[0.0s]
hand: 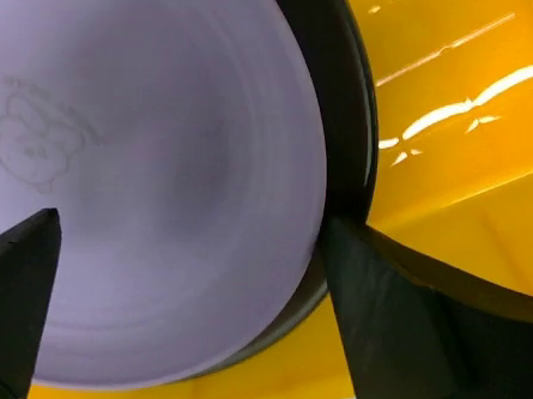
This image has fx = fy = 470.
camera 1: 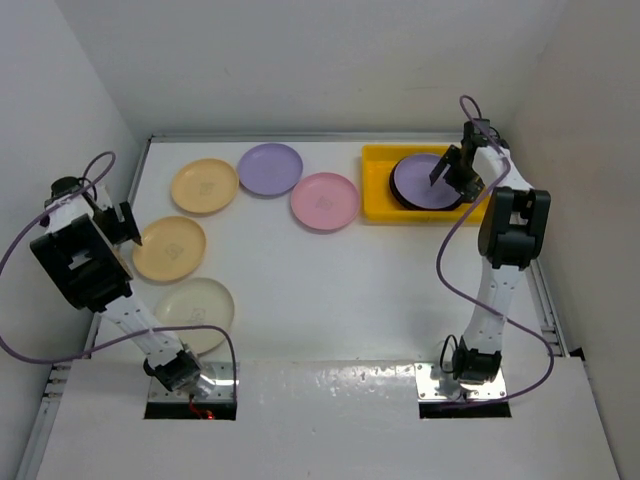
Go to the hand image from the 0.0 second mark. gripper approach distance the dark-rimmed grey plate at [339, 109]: 9 mm
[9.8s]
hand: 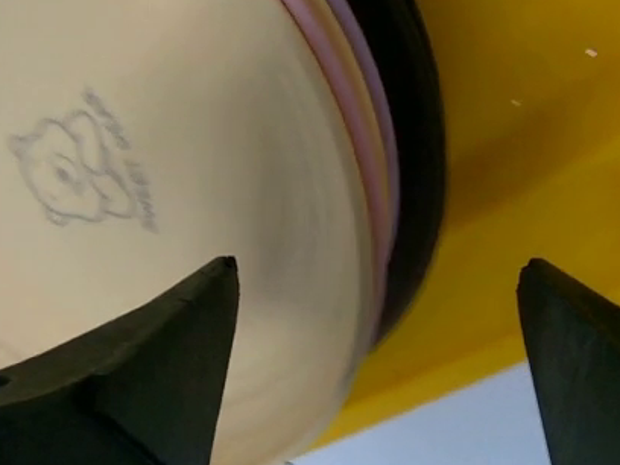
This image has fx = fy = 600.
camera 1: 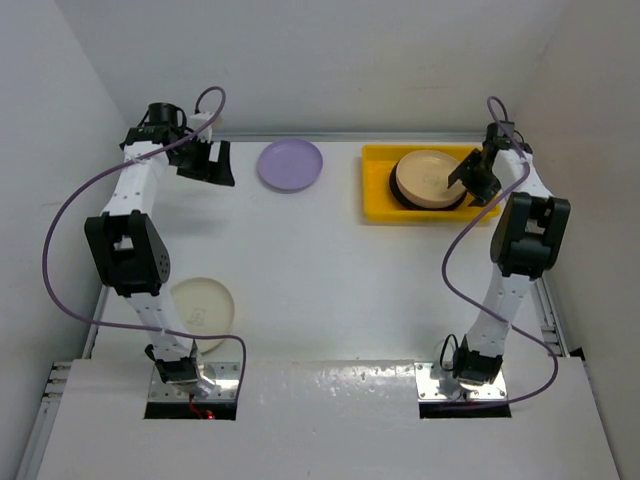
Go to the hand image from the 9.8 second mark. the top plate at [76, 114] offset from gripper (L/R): left 81 mm
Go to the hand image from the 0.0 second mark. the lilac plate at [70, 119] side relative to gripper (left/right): left
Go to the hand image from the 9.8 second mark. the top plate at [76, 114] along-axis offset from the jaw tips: 38 mm
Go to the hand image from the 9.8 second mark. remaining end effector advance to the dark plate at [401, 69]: 38 mm
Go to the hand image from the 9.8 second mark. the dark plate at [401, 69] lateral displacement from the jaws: right 6 mm
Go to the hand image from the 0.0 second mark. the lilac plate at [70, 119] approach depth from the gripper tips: 27 mm
